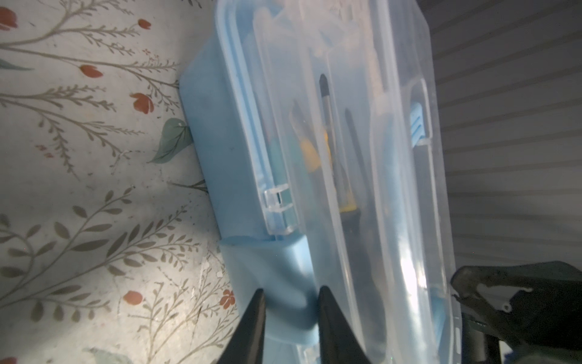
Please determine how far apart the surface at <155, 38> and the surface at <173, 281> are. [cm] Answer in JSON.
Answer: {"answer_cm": 14.5}
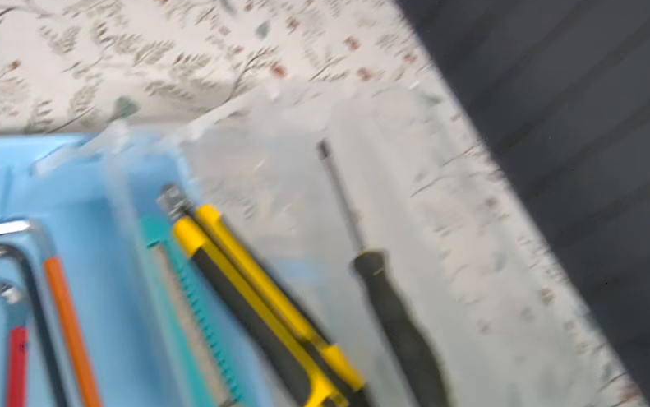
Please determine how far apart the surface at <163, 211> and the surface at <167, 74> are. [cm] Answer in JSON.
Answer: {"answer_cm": 18.0}
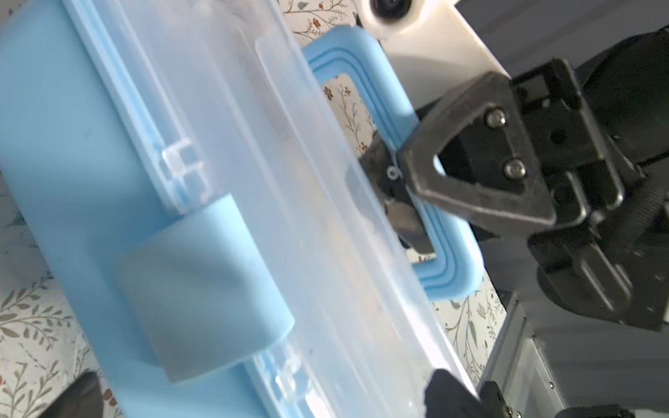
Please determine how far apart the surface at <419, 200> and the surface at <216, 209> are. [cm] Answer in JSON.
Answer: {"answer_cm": 8.9}
